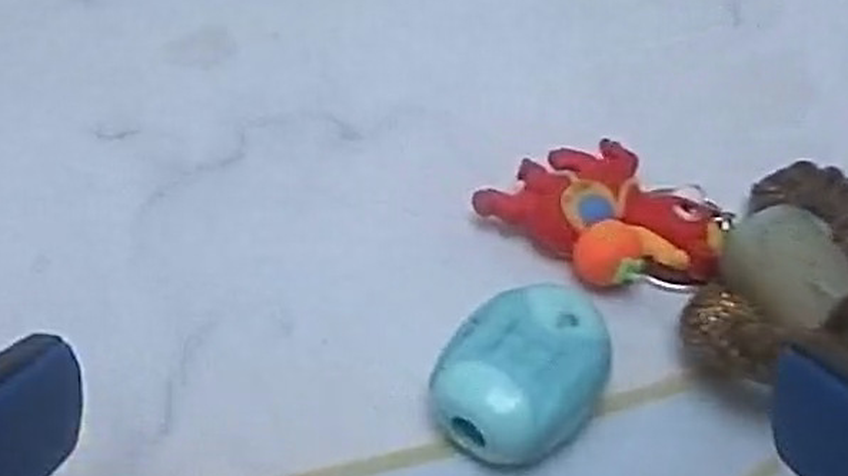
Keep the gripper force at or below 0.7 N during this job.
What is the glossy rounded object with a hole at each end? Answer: It looks like a large bead.
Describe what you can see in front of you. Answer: A shiny turquoise bead and a red animal-shaped charm with a metal ring lie on a pale, marble-patterned surface. To the right is a smooth pale green piece with brown, textured material around it. Two dark blue gripper fingers show at the lower left and right edges.
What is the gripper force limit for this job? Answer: 0.7 N
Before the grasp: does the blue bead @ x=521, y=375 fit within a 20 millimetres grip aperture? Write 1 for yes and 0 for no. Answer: 0
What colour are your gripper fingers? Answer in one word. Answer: Blue
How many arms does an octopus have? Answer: An octopus has eight arms.
